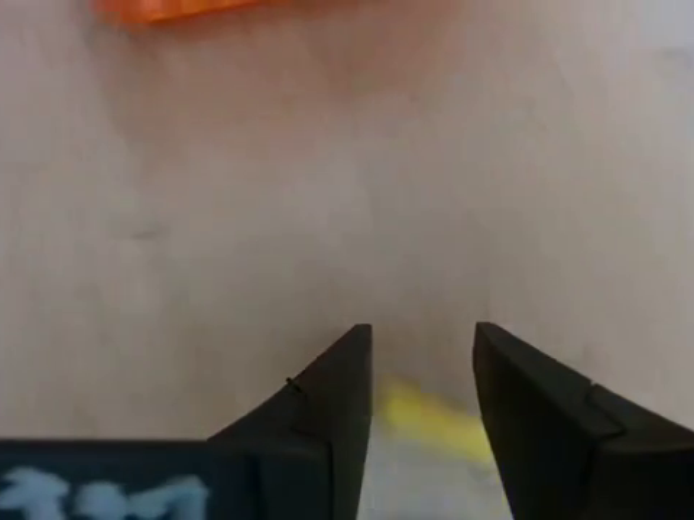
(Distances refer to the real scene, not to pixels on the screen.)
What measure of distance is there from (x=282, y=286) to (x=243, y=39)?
0.205ft

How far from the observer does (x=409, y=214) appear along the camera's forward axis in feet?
0.405

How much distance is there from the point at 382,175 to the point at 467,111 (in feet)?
0.103

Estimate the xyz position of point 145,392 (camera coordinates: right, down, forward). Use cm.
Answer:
(-4.7, 3.1, 11.0)

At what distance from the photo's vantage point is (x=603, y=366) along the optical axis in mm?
134

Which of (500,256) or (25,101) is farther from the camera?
(500,256)

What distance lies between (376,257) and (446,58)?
0.195 feet

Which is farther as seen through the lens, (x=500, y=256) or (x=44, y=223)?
(x=500, y=256)

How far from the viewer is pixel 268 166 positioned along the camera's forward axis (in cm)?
11.8

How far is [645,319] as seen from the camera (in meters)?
0.138

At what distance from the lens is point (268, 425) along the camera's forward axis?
2.41 inches

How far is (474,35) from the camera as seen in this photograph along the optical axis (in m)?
0.130

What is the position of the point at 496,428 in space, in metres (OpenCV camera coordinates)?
(0.029, 0.032, 0.086)

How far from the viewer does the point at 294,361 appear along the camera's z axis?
117mm

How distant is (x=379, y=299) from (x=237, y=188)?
0.045 m

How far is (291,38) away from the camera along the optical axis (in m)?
0.120

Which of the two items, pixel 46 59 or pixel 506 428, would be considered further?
pixel 46 59
